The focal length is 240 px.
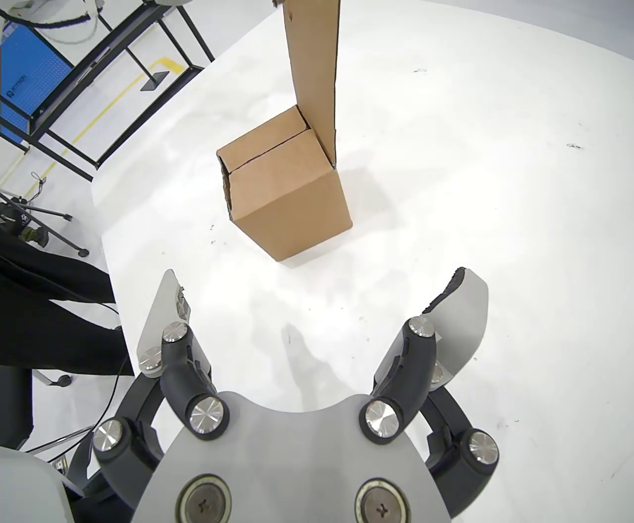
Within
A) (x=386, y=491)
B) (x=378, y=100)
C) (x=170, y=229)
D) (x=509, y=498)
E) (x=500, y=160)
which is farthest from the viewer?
(x=170, y=229)

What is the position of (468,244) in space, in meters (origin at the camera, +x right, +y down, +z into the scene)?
(0.126, -0.009, 0.179)

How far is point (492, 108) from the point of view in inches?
8.40

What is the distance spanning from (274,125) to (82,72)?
1.28 meters

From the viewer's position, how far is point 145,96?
215.3cm

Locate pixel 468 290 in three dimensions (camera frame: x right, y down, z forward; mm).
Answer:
(56, 12, 80)

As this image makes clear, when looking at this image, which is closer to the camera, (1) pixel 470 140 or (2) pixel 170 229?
(1) pixel 470 140

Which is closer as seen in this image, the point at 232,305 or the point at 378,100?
the point at 232,305

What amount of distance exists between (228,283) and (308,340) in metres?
0.10

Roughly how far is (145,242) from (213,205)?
0.352 feet

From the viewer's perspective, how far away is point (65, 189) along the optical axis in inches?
79.14

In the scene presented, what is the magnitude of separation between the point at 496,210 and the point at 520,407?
138 millimetres

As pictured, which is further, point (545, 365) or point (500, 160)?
point (500, 160)

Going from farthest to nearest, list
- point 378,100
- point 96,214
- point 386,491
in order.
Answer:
point 96,214 → point 378,100 → point 386,491

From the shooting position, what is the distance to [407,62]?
272 mm

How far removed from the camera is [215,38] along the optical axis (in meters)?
1.94

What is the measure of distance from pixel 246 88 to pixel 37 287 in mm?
738

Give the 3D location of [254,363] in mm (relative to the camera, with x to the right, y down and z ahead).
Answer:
(-43, 91, 203)

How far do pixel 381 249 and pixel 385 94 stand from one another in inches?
7.60

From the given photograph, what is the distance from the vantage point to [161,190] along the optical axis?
13.48 inches

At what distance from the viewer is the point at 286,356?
19.6 cm

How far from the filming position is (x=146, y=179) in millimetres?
368

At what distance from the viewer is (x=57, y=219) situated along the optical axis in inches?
73.19
